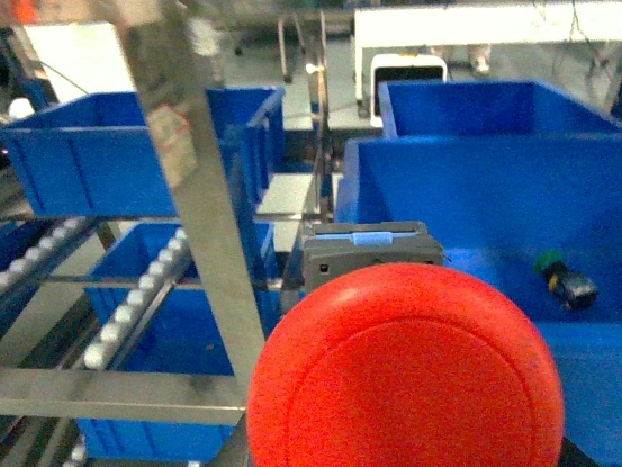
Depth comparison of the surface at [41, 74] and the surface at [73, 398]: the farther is the surface at [41, 74].
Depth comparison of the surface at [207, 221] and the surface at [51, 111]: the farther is the surface at [51, 111].
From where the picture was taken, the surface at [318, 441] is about 7 cm away.
